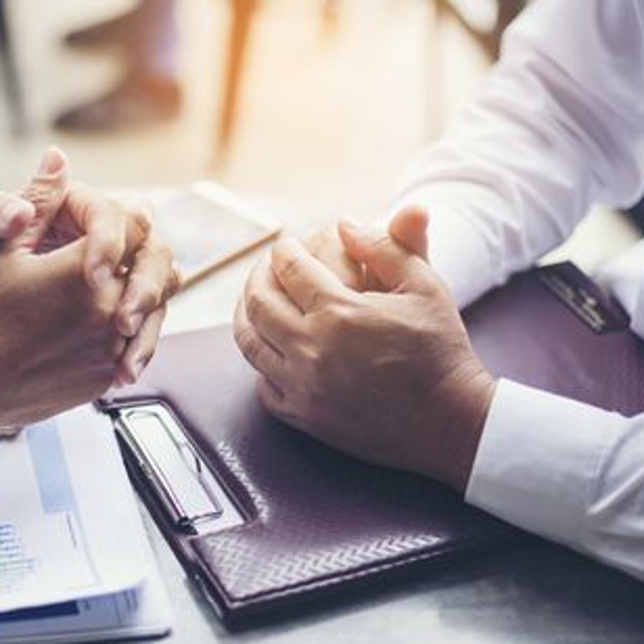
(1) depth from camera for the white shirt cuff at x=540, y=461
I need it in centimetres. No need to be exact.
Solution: 88 centimetres
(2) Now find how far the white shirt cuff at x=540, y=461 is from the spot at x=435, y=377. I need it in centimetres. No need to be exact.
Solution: 7 centimetres
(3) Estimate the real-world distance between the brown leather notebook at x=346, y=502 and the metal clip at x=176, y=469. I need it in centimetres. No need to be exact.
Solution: 9 centimetres
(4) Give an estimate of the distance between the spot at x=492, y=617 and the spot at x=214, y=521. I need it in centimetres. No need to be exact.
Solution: 15 centimetres
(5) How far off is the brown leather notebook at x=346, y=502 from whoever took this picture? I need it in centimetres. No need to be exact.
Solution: 88 centimetres
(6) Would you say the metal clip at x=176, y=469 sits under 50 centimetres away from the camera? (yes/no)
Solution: No
